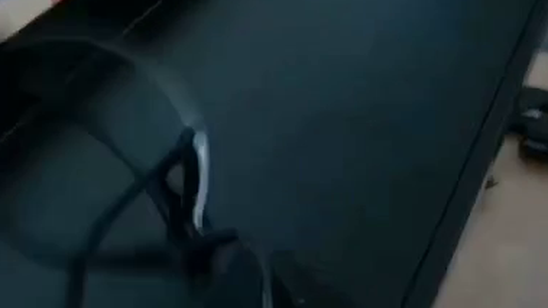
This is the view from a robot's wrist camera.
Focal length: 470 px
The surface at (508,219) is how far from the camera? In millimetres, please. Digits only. 568
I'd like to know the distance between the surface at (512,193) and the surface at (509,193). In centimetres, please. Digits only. 0.3
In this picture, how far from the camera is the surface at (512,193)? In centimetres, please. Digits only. 59.1
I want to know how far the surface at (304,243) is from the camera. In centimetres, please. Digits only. 19.7
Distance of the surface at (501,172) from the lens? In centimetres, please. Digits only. 61.4
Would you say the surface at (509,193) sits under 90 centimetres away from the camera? Yes.
